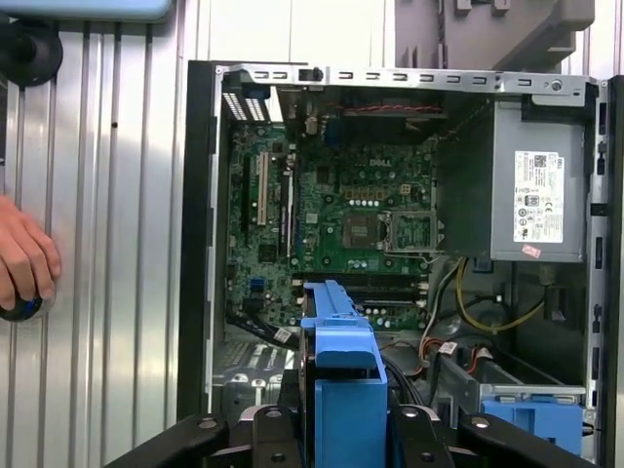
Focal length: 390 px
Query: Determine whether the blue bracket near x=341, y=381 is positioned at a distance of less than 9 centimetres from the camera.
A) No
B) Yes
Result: A
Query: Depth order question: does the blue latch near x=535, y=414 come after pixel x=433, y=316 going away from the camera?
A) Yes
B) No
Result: B
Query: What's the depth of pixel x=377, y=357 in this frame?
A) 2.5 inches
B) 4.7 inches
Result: B
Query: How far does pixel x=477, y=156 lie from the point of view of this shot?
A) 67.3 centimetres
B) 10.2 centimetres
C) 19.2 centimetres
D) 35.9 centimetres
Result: D
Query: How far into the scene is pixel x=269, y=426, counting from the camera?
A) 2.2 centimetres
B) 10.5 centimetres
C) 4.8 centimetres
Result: B
